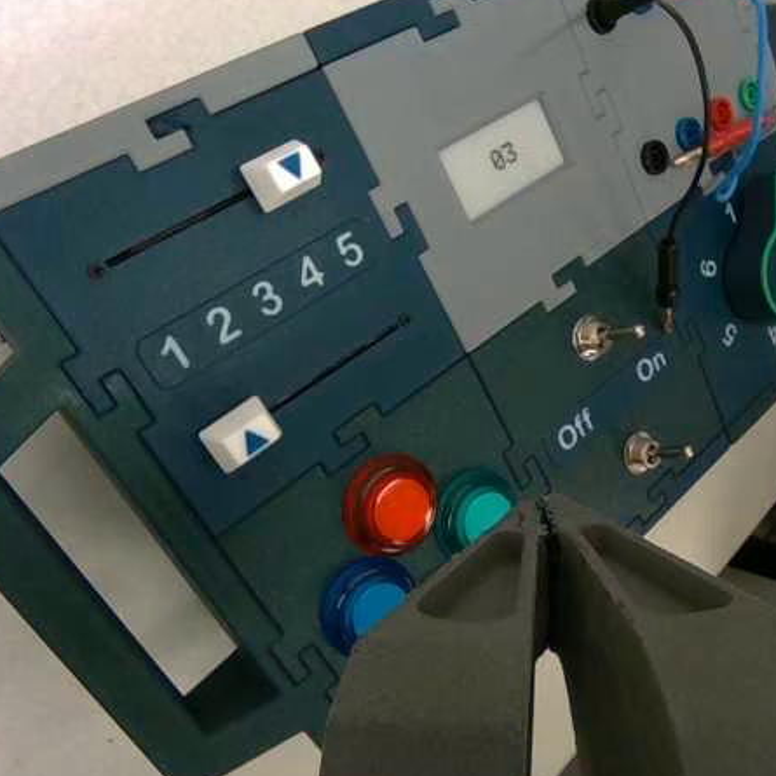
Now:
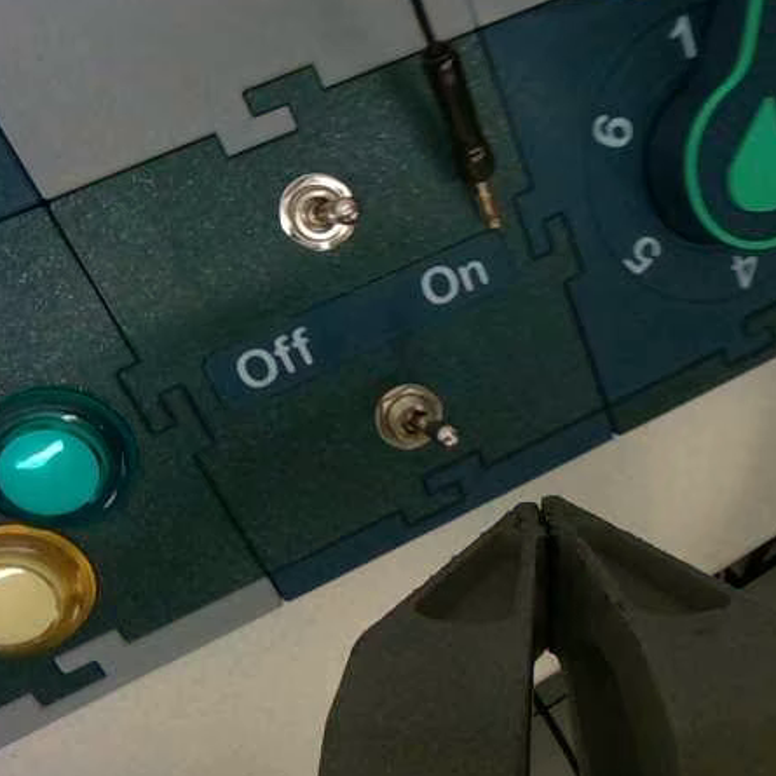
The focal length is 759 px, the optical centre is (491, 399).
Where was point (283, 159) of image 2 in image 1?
[573, 310]
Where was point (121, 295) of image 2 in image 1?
[503, 404]
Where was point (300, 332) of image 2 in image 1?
[585, 410]
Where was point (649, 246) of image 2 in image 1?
[732, 329]
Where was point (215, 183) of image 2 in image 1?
[543, 330]
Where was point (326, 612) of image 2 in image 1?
hidden
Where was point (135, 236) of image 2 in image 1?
[508, 367]
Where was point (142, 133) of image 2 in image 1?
[509, 307]
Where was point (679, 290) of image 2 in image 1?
[747, 351]
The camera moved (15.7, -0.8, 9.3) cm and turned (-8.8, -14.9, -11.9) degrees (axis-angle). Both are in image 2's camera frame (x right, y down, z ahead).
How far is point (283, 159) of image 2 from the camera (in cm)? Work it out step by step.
Match in image 1: (573, 310)
Lens distortion: small
With the camera's turn undone = (573, 310) rotated by (8.8, 14.9, 11.9) degrees = (820, 221)
Parallax in x = 820 − 283 = 537 px
Pixels from centre = 820 − 491 = 329 px
Depth = (focal length × move right − pixels from centre × move ahead) / parallax = (759 × 15.7 − 329 × 9.3) / 537 = (11916.3 − 3059.7) / 537 = 8856.6 / 537 = 16.5 cm
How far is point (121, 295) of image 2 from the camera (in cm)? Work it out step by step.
Match in image 1: (503, 404)
Lens distortion: small
With the camera's turn undone = (503, 404) rotated by (8.8, 14.9, 11.9) degrees = (717, 308)
Parallax in x = 717 − 121 = 596 px
Pixels from centre = 717 − 491 = 226 px
Depth = (focal length × move right − pixels from centre × move ahead) / parallax = (759 × 15.7 − 226 × 9.3) / 596 = (11916.3 − 2101.8) / 596 = 9814.5 / 596 = 16.5 cm
